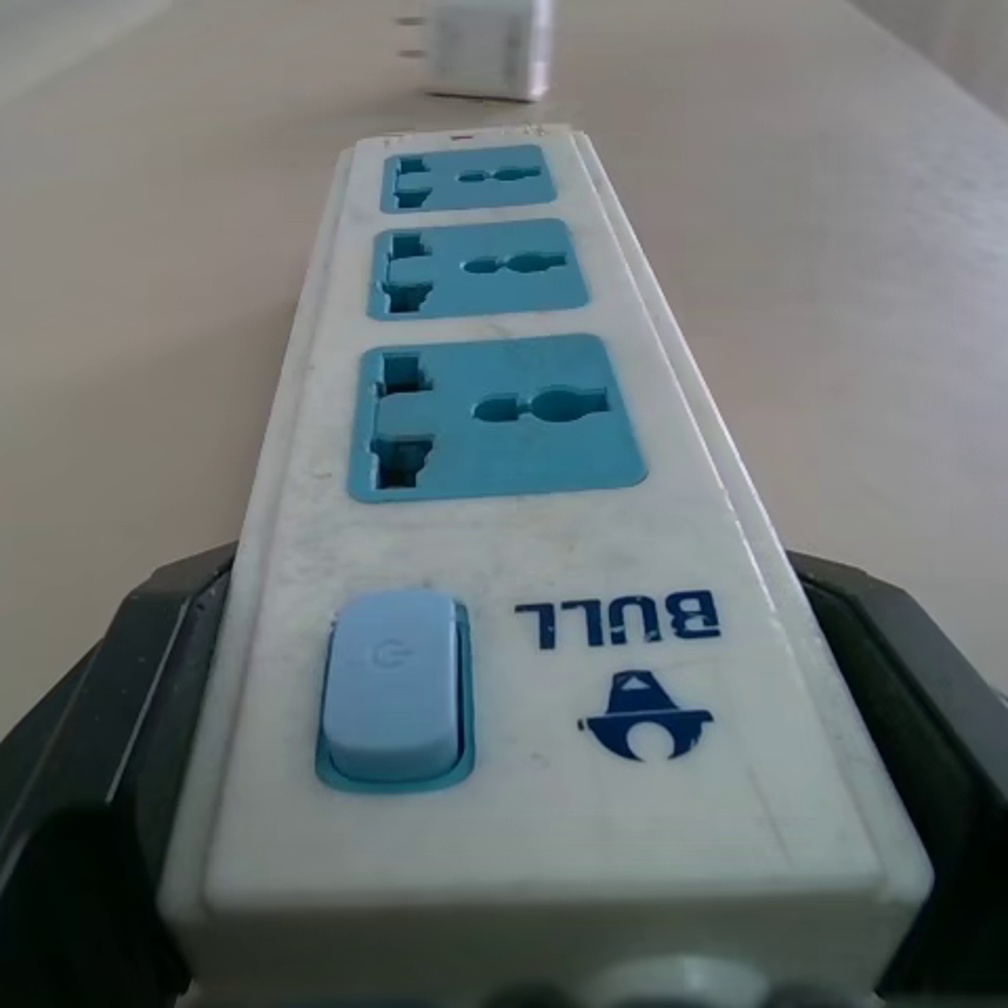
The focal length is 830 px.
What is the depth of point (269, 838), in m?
0.062
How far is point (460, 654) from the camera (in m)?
0.073
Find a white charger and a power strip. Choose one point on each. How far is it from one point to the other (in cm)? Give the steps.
White charger: pixel (490, 43), depth ≈ 29.2 cm
Power strip: pixel (490, 402), depth ≈ 10.4 cm
Gap across the image ≈ 15.3 cm
Depth gap = 29.2 − 10.4 = 18.8 cm
Distance = √(gap across the image² + depth gap²) = √(15.3² + 18.8²) = 24.2 cm
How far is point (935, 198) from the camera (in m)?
0.226
